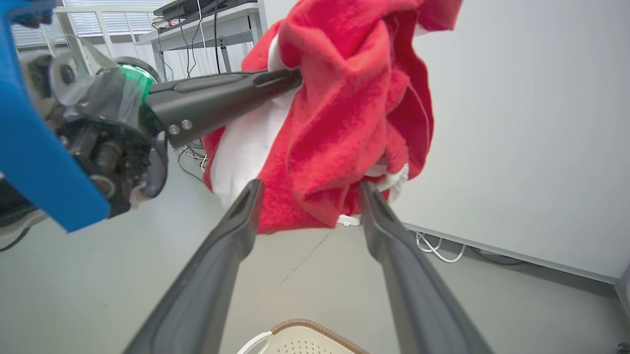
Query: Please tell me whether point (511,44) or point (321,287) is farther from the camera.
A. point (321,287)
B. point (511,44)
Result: A.
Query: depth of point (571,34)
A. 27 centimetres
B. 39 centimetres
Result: B.
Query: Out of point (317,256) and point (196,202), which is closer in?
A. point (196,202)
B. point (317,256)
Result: B.
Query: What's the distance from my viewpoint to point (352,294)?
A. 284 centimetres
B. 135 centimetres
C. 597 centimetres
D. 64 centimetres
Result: D.
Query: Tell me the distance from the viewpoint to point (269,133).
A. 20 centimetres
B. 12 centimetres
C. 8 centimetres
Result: B.
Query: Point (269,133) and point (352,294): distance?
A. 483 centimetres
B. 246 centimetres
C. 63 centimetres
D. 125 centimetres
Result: C.
